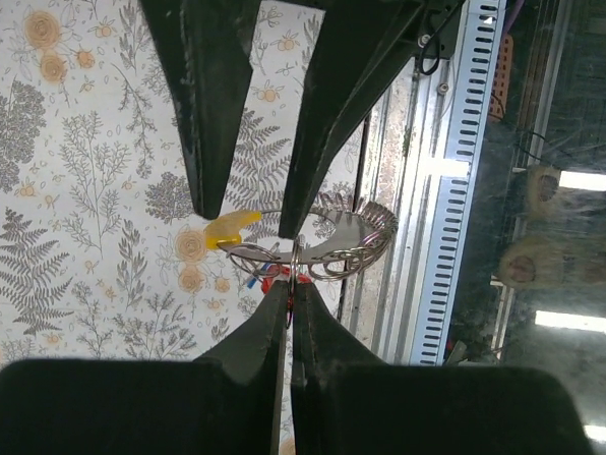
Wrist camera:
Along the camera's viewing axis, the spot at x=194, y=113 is 0.11 m out.
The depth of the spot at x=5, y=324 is 0.47 m.
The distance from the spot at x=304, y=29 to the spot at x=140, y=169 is 0.24 m.
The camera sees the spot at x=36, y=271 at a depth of 0.47 m.
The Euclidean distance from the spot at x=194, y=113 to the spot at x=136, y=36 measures 0.41 m.
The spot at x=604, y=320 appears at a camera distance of 0.47 m.
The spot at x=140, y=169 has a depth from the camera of 0.45 m.
